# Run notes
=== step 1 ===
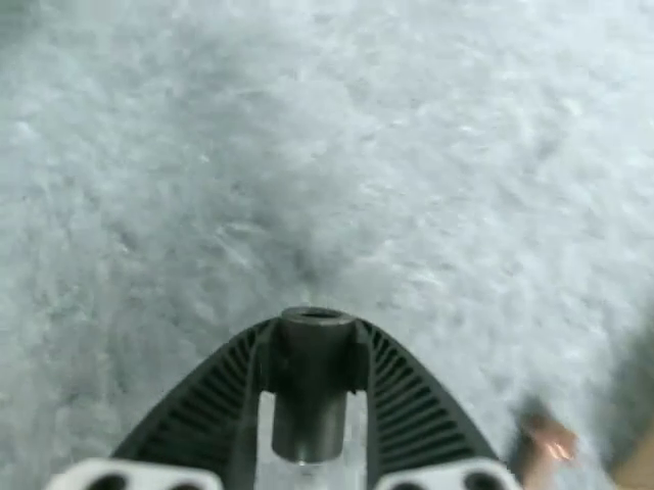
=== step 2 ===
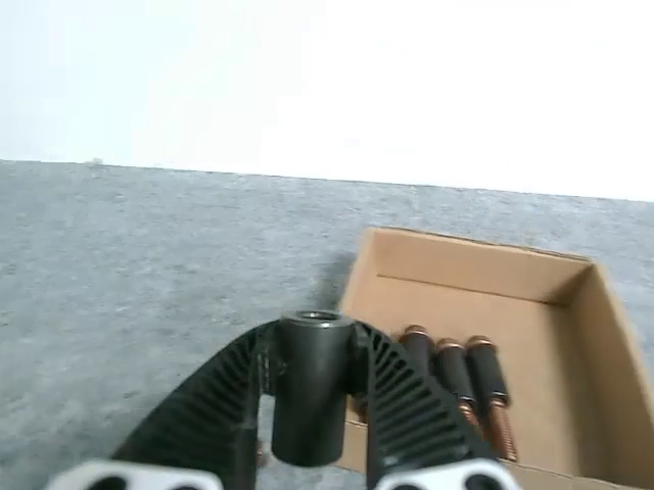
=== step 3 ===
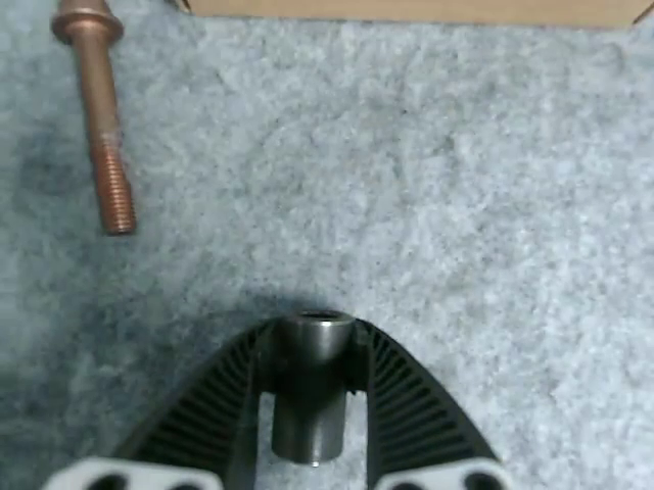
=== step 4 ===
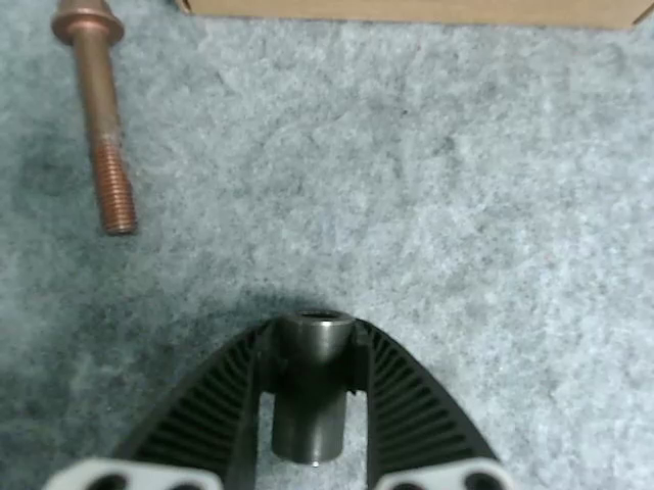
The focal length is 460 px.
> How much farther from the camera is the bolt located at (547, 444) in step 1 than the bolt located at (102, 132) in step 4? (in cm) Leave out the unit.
3.2
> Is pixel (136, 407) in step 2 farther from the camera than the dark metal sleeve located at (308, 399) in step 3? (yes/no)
yes
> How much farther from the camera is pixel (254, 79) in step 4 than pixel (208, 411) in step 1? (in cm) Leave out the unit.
6.0
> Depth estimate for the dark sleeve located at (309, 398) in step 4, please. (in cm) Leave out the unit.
11.0
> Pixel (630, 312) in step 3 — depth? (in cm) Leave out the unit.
13.5
